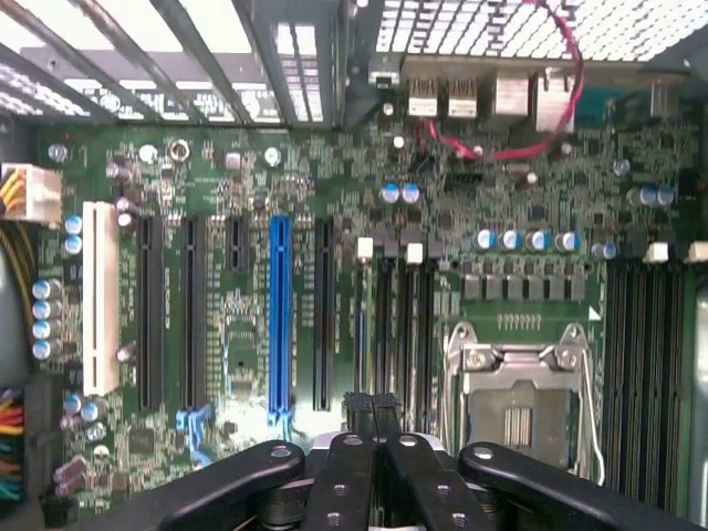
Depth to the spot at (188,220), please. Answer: 19.8 centimetres
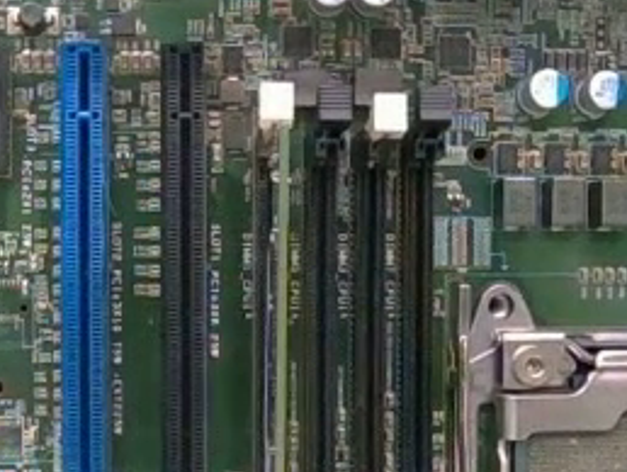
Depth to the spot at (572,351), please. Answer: 20.6 centimetres
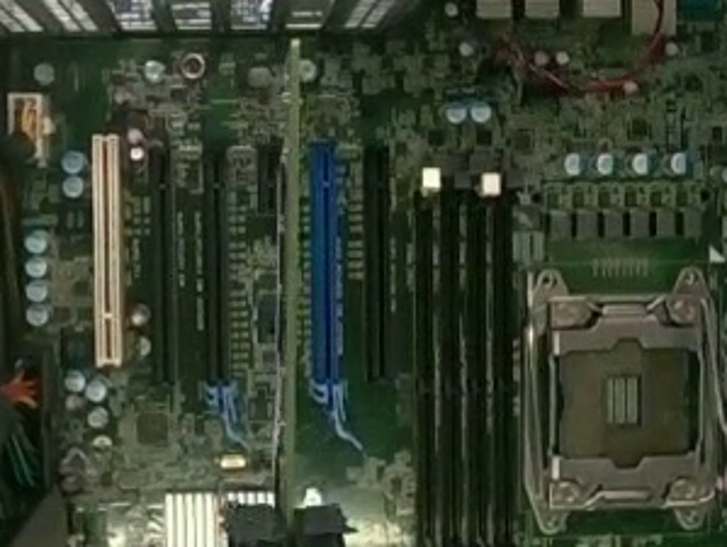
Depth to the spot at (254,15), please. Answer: 33.1 centimetres
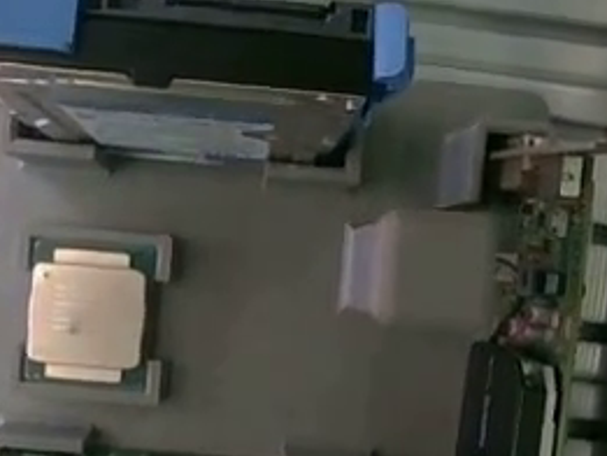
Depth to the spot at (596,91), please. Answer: 38.0 centimetres
